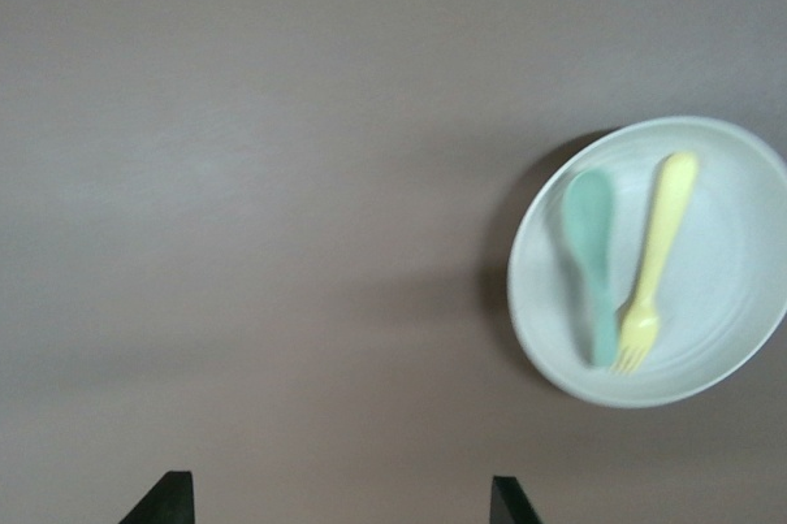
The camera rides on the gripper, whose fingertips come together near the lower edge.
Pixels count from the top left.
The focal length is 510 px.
sideways alignment to the plate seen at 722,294: 10.6 inches to the right
the fork seen at 678,170 lateral position vs fingertips: 8.5 inches to the right
end effector to the plate axial: 8.5 inches
gripper advance needed to reach the fork seen at 678,170: 7.5 inches
